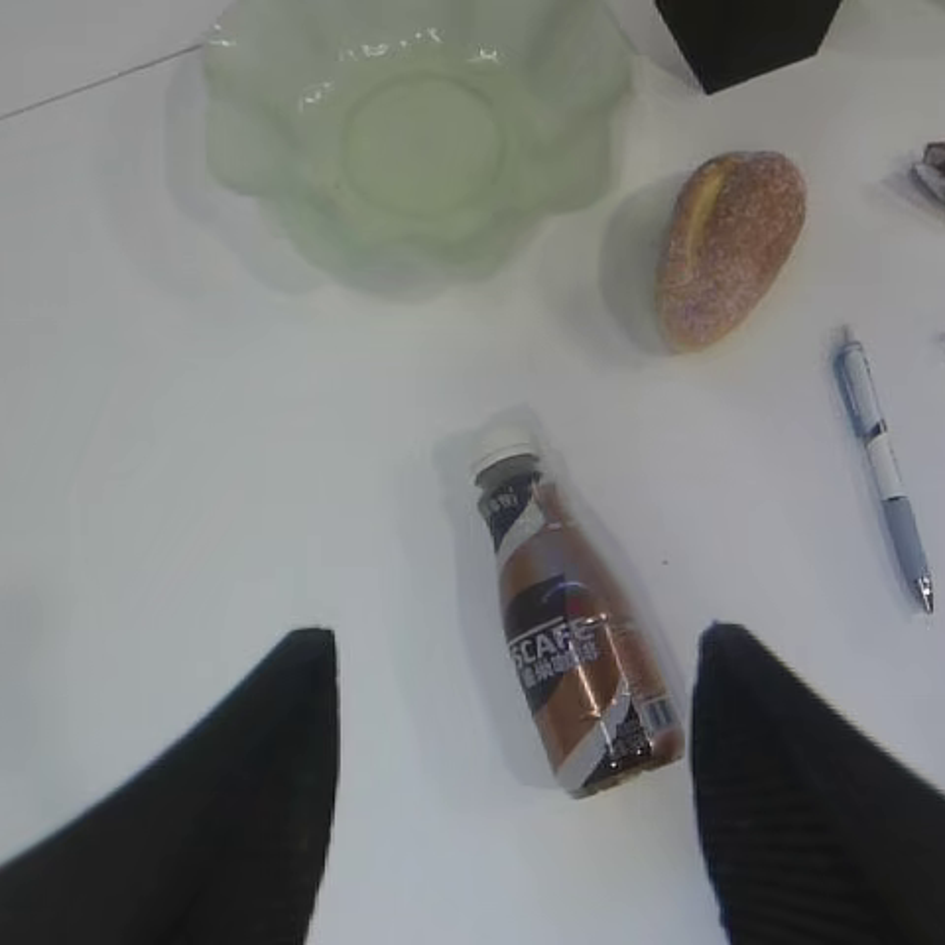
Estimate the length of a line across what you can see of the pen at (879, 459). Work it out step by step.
Real size ~ 13.7 cm
Opposite edges: (844, 343), (925, 610)
Size in pixels = sqrt((925 - 844)**2 + (610 - 343)**2) = 279 px
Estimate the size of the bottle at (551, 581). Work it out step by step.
Real size ~ 16.3 cm
Opposite edges: (491, 431), (629, 776)
Size in pixels = sqrt((629 - 491)**2 + (776 - 431)**2) = 372 px
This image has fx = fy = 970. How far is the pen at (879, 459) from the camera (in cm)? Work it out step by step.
Depth = focal length * real size / size in pixels = 970 * 13.7 / 279 = 47.6 cm
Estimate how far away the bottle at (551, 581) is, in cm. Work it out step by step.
Depth = focal length * real size / size in pixels = 970 * 16.3 / 372 = 42.5 cm
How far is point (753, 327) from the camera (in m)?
0.508
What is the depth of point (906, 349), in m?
0.504
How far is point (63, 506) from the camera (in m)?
0.481
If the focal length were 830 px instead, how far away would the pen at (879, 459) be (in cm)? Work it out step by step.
Depth = focal length * real size / size in pixels = 830 * 13.7 / 279 = 40.8 cm
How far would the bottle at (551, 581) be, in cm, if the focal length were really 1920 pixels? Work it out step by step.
Depth = focal length * real size / size in pixels = 1920 * 16.3 / 372 = 84.1 cm
